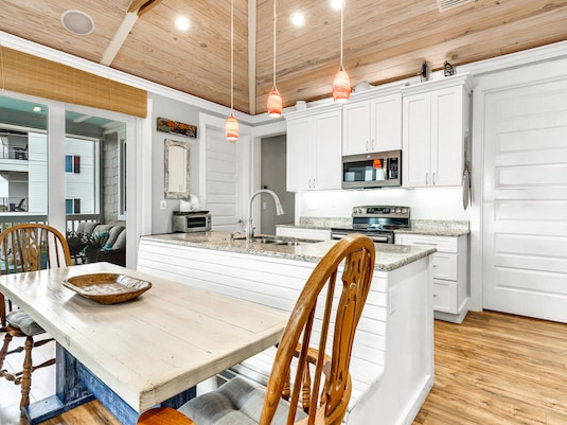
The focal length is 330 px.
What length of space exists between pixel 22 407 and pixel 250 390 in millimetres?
1499

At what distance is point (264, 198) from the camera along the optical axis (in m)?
5.84

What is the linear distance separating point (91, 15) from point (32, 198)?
180 centimetres

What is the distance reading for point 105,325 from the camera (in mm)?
1185

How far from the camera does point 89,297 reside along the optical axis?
1362 millimetres

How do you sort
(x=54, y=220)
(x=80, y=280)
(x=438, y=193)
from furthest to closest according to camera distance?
(x=438, y=193) → (x=54, y=220) → (x=80, y=280)

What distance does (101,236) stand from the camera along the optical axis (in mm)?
3583

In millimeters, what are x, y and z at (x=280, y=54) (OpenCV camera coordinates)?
(-38, -1896, 3948)

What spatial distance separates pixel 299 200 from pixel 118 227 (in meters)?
2.53

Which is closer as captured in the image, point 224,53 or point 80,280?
point 80,280

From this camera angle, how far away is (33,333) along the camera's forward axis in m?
1.78

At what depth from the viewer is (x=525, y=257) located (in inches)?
135

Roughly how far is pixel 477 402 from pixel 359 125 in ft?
9.87

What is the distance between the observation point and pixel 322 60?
389 cm

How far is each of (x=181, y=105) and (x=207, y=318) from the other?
3.61 metres

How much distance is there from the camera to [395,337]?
1.65m

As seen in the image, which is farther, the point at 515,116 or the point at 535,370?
the point at 515,116

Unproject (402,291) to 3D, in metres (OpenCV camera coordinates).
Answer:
(0.61, 0.41, 1.71)

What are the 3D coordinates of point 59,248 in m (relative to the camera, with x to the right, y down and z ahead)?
(-1.94, 0.31, 2.85)

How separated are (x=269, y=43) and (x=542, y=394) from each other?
157 inches

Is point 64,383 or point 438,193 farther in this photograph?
point 438,193

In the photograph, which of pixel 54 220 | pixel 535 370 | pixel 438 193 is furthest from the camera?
pixel 438 193

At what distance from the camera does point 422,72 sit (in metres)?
3.61
